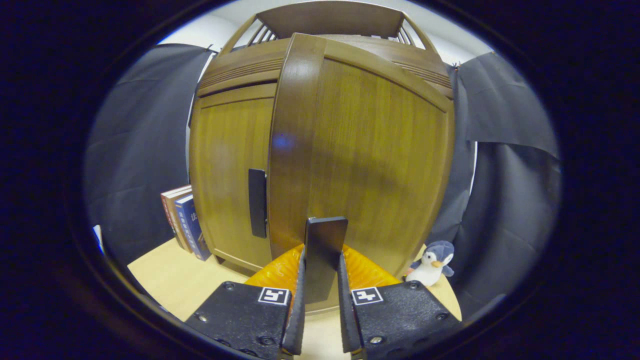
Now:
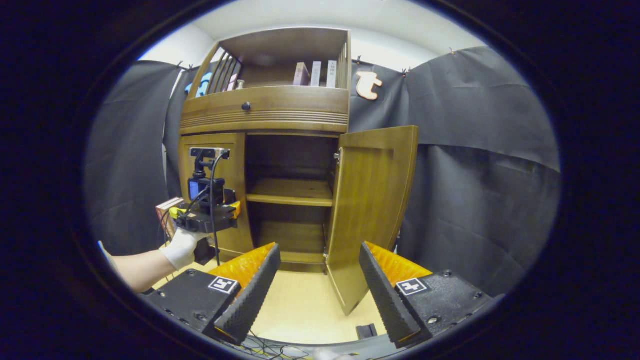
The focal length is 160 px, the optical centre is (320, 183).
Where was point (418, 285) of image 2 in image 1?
on the gripper
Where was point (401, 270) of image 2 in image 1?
on the gripper
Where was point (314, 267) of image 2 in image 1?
hidden
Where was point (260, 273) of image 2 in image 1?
on the gripper
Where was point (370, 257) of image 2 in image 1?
on the gripper
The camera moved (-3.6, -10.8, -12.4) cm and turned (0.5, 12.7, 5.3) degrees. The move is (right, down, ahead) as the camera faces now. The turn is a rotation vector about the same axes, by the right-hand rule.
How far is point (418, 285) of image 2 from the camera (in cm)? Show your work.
Match in image 1: it moves with the camera, so can't triangulate
Estimated depth ≈ 6.2 cm
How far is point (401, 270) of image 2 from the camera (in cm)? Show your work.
Match in image 1: it moves with the camera, so can't triangulate
Estimated depth ≈ 8.9 cm
